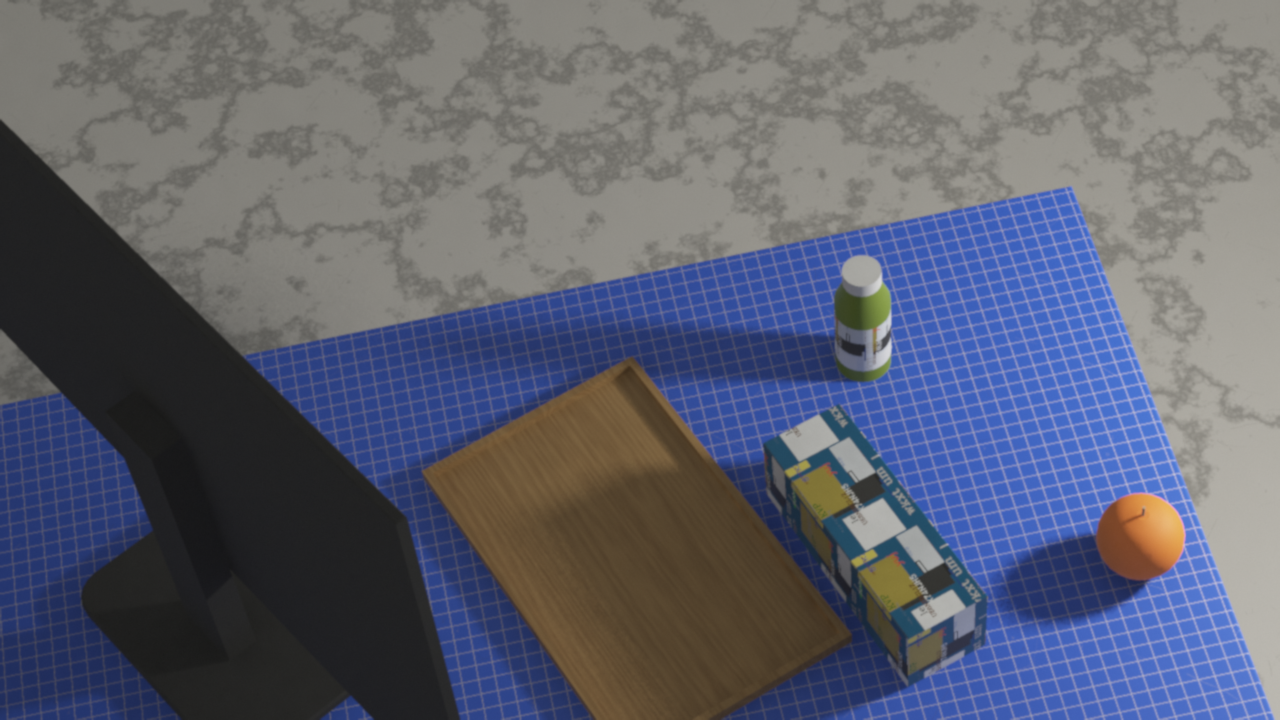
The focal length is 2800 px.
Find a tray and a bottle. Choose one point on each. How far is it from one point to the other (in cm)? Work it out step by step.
Tray: pixel (635, 555), depth ≈ 212.9 cm
Bottle: pixel (862, 321), depth ≈ 214.6 cm
Gap across the image ≈ 24.9 cm
Depth gap = 214.6 − 212.9 = 1.7 cm
Distance = √(gap across the image² + depth gap²) = √(24.9² + 1.7²) = 25.0 cm
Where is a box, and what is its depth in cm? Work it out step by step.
Location: (875, 545)
Edge pixels: (792, 428), (959, 657)
Apparent size = √((959 − 792)² + (657 − 428)²) = 283 px
True size ≈ 21.2 cm
Depth = focal length × true size ÷ apparent size = 2800 × 21.2 ÷ 283 = 209.8 cm
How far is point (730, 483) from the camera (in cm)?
215.1
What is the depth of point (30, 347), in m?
2.121
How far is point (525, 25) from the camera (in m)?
3.358
